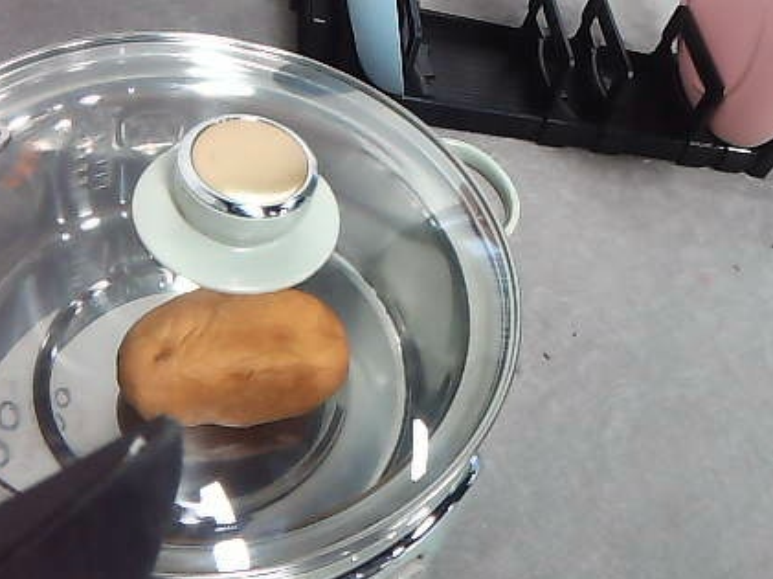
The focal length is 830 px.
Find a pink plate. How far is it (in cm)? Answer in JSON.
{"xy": [746, 21], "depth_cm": 61.2}
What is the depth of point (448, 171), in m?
0.400
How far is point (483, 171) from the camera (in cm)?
43.5
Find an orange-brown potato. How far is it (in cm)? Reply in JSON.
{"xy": [235, 357], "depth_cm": 34.8}
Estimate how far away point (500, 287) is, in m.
0.369
